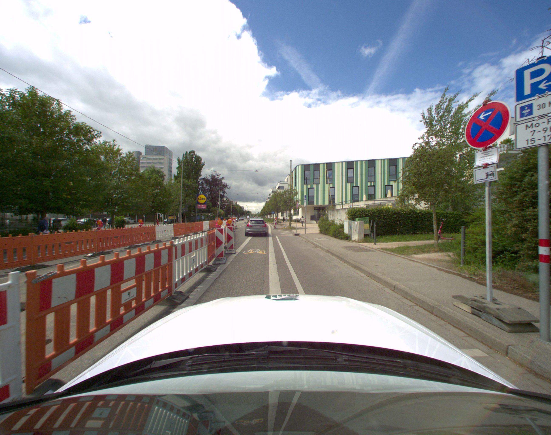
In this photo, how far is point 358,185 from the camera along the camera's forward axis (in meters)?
36.8

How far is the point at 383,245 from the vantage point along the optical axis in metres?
10.0

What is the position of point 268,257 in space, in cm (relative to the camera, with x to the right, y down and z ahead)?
(-44, 160, 814)

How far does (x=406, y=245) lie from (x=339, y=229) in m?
4.87

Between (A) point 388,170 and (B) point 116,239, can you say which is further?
(A) point 388,170

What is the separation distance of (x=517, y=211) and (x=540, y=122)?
2.63 m

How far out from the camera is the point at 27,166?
1156 cm

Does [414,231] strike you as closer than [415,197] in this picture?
No

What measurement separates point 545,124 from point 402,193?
662 centimetres

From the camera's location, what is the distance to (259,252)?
9.13 metres

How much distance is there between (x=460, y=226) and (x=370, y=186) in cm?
3446

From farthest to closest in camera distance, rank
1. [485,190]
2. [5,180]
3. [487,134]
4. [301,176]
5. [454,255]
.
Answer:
[301,176] → [5,180] → [454,255] → [485,190] → [487,134]

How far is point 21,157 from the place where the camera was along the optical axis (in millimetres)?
11362

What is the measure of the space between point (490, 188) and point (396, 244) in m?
5.96

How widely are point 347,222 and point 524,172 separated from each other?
895cm

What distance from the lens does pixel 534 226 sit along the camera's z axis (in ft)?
12.5

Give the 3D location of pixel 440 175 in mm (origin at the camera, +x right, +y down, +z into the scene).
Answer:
(6273, -1576, 8017)

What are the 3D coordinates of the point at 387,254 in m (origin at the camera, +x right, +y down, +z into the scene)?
(4.07, 1.40, 7.74)

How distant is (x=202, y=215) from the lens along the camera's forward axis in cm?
5783

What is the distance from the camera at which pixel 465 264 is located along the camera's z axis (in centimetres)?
542

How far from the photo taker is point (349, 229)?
12.7 m

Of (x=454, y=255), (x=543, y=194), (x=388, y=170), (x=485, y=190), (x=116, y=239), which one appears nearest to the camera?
(x=543, y=194)
